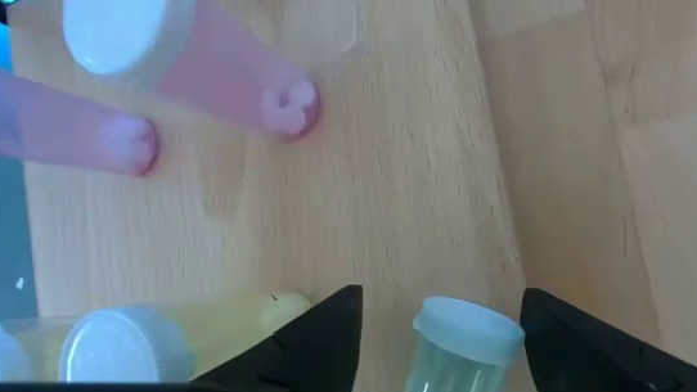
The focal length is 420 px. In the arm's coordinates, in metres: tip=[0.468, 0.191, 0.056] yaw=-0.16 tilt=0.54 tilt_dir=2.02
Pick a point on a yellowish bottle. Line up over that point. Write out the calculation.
Yellowish bottle: at (133, 341)
Spot straight below the gripper: (444, 307)
Offset right in the picture ≈ -0.047 m
Offset up in the picture ≈ -0.003 m
Picture right, in the arm's axes = (cos(yaw), sin(yaw)) = (cos(-0.16), sin(-0.16)) = (0.987, -0.159)
Picture up, in the arm's axes = (-sin(yaw), cos(yaw)) = (0.159, 0.987)
Move = offset right × picture right + offset up × picture up = -0.047 × (0.987, -0.159) + (-0.003) × (0.159, 0.987) = (-0.047, 0.005) m
Goal = tip + move = (0.468, 0.191) + (-0.047, 0.005) = (0.421, 0.196) m
Length of the move = √((-0.047)² + 0.005²) = 0.047 m
Lined up before moving (within 0.02 m)? 0.047 ≥ 0.02, so no
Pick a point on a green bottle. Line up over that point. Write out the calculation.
Green bottle: at (441, 384)
Spot straight below the gripper: (444, 307)
Offset right in the picture ≈ 0.000 m
Offset up in the picture ≈ -0.018 m
Picture right, in the arm's axes = (cos(yaw), sin(yaw)) = (cos(-0.16), sin(-0.16)) = (0.987, -0.159)
Picture up, in the arm's axes = (-sin(yaw), cos(yaw)) = (0.159, 0.987)
Move = offset right × picture right + offset up × picture up = 0.000 × (0.987, -0.159) + (-0.018) × (0.159, 0.987) = (-0.003, -0.018) m
Goal = tip + move = (0.468, 0.191) + (-0.003, -0.018) = (0.465, 0.173) m
Length of the move = √((-0.003)² + (-0.018)²) = 0.018 m
Lined up before moving (within 0.02 m)? 0.018 < 0.02, so yes
